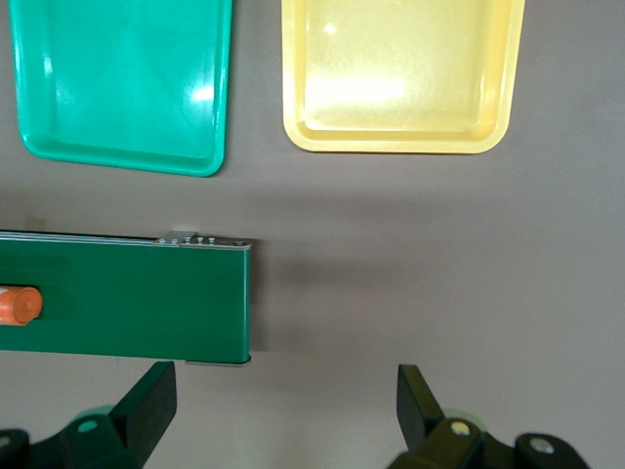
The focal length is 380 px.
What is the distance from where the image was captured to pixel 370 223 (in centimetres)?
50.0

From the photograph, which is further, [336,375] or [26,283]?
[336,375]

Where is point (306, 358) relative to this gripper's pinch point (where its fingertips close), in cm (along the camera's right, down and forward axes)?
(-0.2, 11.8, 38.7)

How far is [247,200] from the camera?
19.57 inches

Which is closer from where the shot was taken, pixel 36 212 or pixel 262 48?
pixel 262 48

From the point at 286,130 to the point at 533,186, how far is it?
0.323 metres

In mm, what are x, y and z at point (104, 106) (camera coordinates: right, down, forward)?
(-267, -163, 473)

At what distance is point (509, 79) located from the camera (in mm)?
430

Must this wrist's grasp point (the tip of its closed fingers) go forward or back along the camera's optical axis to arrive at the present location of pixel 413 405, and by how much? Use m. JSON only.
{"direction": "back", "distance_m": 0.041}

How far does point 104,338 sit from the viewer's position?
0.472 meters

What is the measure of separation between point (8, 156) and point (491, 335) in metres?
0.701

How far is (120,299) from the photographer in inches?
18.11

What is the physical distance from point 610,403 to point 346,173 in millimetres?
520

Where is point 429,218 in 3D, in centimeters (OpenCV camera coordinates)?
(15.0, -2.3, 49.7)

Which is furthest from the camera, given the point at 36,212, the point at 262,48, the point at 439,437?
the point at 36,212

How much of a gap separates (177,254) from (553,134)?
19.03 inches

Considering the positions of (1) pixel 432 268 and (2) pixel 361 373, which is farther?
(2) pixel 361 373

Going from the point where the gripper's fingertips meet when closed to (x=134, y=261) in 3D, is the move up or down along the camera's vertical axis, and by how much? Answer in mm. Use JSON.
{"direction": "up", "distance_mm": 30}

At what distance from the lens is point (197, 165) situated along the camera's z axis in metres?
0.471

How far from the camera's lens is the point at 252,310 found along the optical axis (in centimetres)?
53.5

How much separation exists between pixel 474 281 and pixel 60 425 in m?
0.670

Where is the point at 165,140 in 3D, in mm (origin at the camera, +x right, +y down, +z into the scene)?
(-191, -122, 480)

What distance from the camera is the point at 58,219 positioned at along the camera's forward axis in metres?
0.511

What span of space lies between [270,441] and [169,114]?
501 millimetres

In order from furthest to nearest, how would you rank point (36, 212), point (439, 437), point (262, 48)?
point (36, 212)
point (262, 48)
point (439, 437)

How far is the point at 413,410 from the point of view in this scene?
12.3 centimetres

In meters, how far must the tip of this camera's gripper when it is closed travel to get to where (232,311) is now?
0.316
